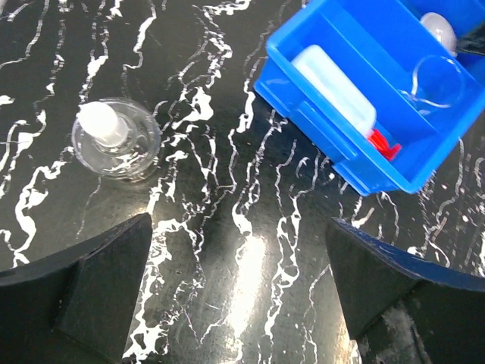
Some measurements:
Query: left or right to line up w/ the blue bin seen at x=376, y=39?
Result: Horizontally, the blue bin seen at x=376, y=39 is offset from the gripper to the right.
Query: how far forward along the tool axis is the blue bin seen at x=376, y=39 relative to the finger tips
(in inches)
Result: The approach depth from the fingertips to the blue bin seen at x=376, y=39 is about 12.0 in.
